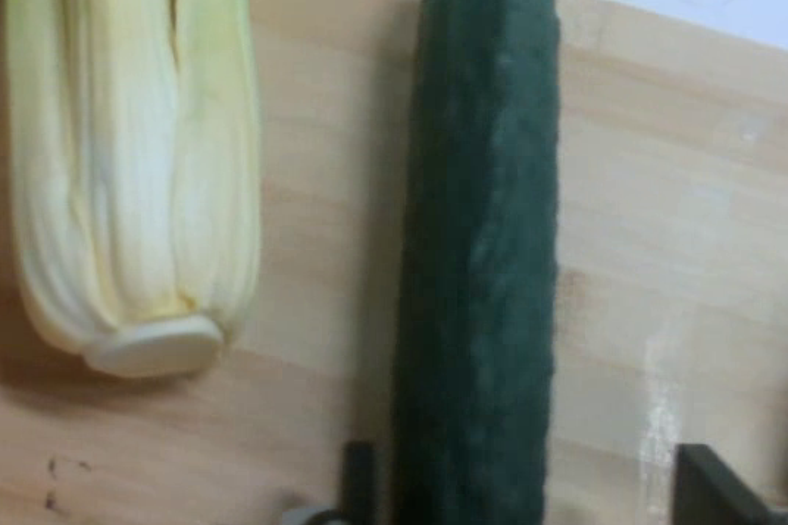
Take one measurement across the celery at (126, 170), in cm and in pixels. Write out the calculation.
Physical size ~ 5.6 cm
Endpoints: (9, 176), (259, 164)
Size in pixels = sqrt((259 - 9)**2 + (176 - 164)**2) = 250 px
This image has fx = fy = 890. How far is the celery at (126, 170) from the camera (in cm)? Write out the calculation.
Depth = focal length * physical size / size in pixels = 890 * 5.6 / 250 = 19.9 cm
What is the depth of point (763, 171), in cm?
26.1
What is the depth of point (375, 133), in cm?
25.1
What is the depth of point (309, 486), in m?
0.219
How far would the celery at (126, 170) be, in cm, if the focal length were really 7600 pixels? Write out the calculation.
Depth = focal length * physical size / size in pixels = 7600 * 5.6 / 250 = 170.2 cm
